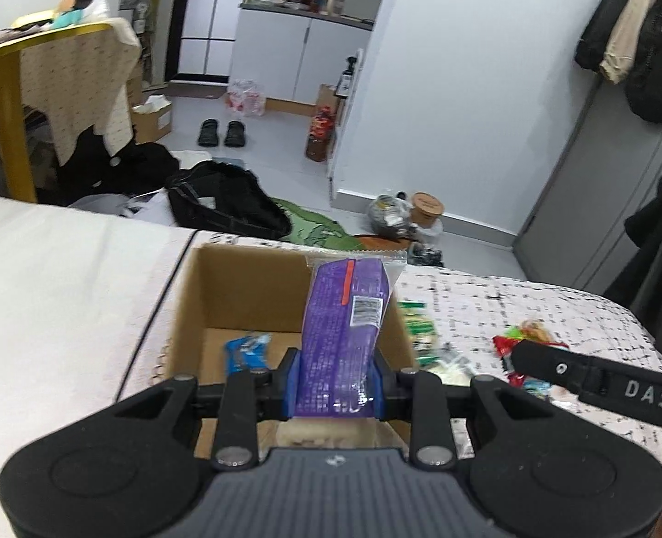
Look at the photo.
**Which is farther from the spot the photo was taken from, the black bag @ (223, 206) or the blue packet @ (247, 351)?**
The black bag.

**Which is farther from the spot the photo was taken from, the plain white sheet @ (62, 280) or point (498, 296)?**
Point (498, 296).

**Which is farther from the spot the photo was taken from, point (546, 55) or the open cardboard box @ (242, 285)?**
Point (546, 55).

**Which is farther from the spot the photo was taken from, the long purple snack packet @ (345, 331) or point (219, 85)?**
Point (219, 85).

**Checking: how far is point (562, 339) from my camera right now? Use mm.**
395 mm.

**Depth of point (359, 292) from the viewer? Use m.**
0.16 m.

